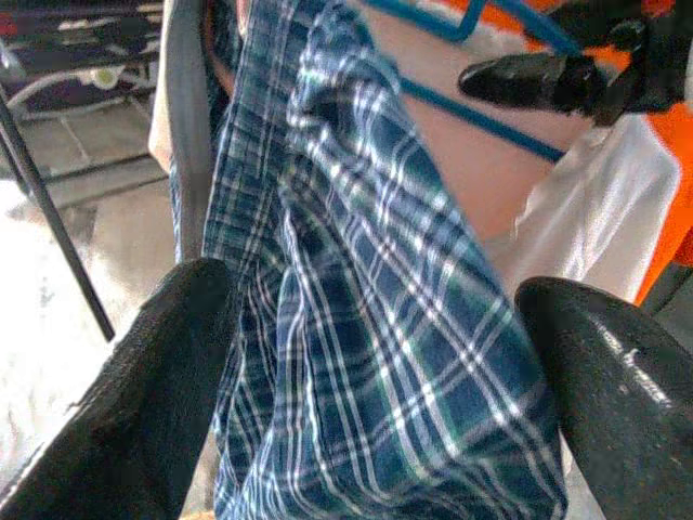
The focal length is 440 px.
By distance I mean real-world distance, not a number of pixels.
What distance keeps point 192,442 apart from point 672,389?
0.075 meters

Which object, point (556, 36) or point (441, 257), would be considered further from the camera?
point (556, 36)

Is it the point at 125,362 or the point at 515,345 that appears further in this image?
the point at 515,345

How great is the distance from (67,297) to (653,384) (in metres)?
1.098

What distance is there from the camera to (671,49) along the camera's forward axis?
21.2cm

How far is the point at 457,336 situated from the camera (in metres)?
0.090

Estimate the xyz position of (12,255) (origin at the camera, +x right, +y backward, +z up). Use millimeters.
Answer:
(-781, -997, 10)

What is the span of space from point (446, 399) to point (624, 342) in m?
0.035

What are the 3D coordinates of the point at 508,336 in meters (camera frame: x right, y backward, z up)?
(0.030, -0.084, -0.015)

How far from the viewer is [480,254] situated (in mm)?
90

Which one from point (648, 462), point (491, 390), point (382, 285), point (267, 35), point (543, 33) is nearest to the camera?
point (648, 462)

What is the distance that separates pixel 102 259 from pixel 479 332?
1.113m

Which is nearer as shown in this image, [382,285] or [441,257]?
[441,257]

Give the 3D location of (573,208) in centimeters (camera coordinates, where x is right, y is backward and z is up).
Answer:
(15.2, -30.1, 3.5)

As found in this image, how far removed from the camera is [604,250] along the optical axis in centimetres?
31.3

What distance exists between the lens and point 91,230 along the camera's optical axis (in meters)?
1.076

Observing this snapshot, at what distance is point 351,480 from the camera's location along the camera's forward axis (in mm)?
118

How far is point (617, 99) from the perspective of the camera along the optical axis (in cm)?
22.9

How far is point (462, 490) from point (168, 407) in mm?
66

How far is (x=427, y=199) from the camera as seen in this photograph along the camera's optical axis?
0.341 ft

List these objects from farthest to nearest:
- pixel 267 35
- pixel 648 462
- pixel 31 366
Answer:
pixel 31 366 > pixel 267 35 > pixel 648 462

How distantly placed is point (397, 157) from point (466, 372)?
0.193 feet

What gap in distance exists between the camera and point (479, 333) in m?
0.087
